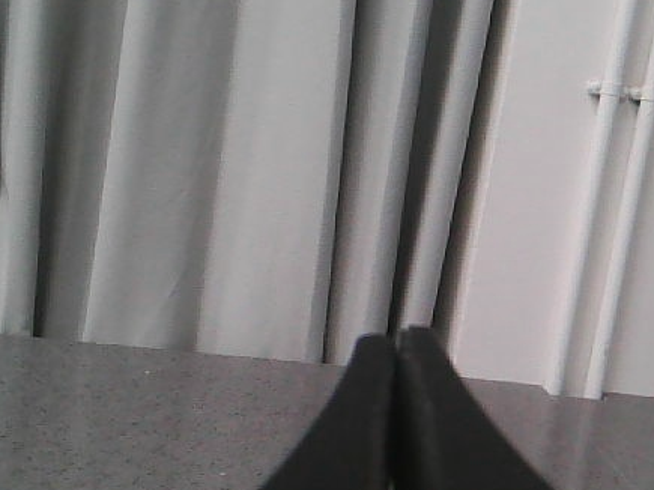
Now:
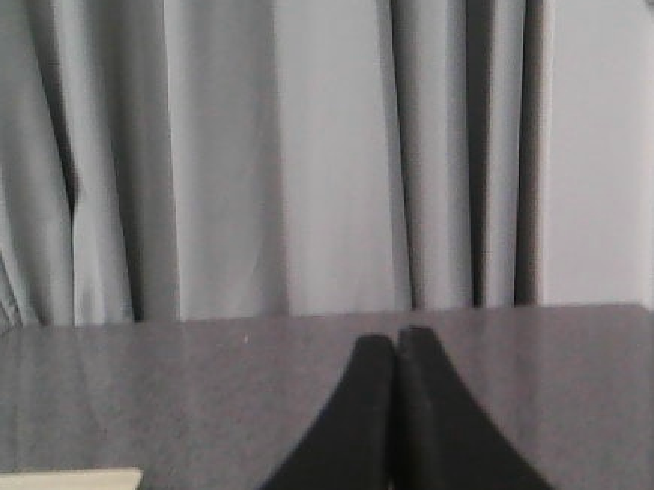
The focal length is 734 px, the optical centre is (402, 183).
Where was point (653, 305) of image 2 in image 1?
[554, 391]
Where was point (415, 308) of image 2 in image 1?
[325, 364]
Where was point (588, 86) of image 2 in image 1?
[525, 171]
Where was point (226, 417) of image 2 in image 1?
[115, 454]
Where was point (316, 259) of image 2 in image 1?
[234, 297]
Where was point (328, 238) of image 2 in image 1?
[250, 277]
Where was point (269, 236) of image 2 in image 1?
[190, 267]
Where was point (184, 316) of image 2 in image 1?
[86, 337]
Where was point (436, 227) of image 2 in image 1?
[359, 283]
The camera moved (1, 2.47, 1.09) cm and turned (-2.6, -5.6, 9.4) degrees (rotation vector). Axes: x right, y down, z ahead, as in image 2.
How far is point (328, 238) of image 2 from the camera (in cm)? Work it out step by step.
Match in image 1: (250, 277)
Lens distortion: small
With the camera's turn undone = (250, 277) rotated by (2.6, 5.6, -9.4) degrees = (338, 260)
Shift in y = 260 − 238 = 22 px
Pixels from centre = 260 − 183 = 77 px
Depth = (focal length × move down − pixels from centre × move ahead) / shift = (734 × 2.47 − 77 × 1.09) / 22 = (1812.98 − 83.93) / 22 = 1729.05 / 22 = 78.6 cm
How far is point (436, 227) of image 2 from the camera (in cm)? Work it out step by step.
Match in image 1: (359, 283)
Lens distortion: small
With the camera's turn undone = (359, 283) rotated by (2.6, 5.6, -9.4) degrees = (445, 249)
Shift in y = 249 − 227 = 22 px
Pixels from centre = 249 − 183 = 66 px
Depth = (focal length × move down − pixels from centre × move ahead) / shift = (734 × 2.47 − 66 × 1.09) / 22 = (1812.98 − 71.94) / 22 = 1741.04 / 22 = 79.1 cm
